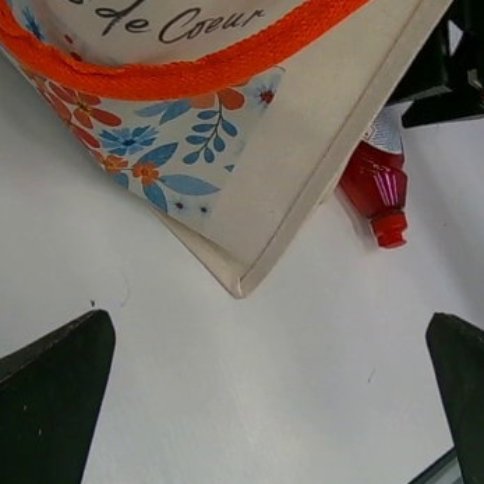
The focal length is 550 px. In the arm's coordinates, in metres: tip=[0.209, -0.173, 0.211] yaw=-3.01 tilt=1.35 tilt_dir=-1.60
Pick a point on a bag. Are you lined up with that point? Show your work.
Bag: at (221, 57)
Going straight down, the gripper lands at: (73, 418)
Gap right in the picture ~ -0.003 m
Gap up in the picture ~ 0.128 m
Picture right, in the arm's axes = (cos(yaw), sin(yaw)) = (cos(-3.01), sin(-3.01)) = (-0.991, -0.131)
Picture up, in the arm's axes = (-sin(yaw), cos(yaw)) = (0.131, -0.991)
Move = gap right * picture right + gap up * picture up = -0.003 * (-0.991, -0.131) + 0.128 * (0.131, -0.991) = (0.020, -0.126) m
Target = tip + move = (0.209, -0.173) + (0.020, -0.126) = (0.229, -0.299) m
Length of the move = sqrt(0.020**2 + (-0.126)**2) = 0.128 m
Lined up (within 0.02 m)? 0.128 >= 0.02, so no
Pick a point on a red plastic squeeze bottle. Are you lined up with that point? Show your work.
Red plastic squeeze bottle: at (373, 180)
Going straight down, the gripper lands at: (73, 418)
Gap right in the picture ~ 0.208 m
Gap up in the picture ~ 0.212 m
Picture right, in the arm's axes = (cos(yaw), sin(yaw)) = (cos(-3.01), sin(-3.01)) = (-0.991, -0.131)
Picture up, in the arm's axes = (-sin(yaw), cos(yaw)) = (0.131, -0.991)
Move = gap right * picture right + gap up * picture up = 0.208 * (-0.991, -0.131) + 0.212 * (0.131, -0.991) = (-0.178, -0.237) m
Target = tip + move = (0.209, -0.173) + (-0.178, -0.237) = (0.031, -0.410) m
Length of the move = sqrt((-0.178)**2 + (-0.237)**2) = 0.296 m
Lined up (within 0.02 m)? 0.296 >= 0.02, so no
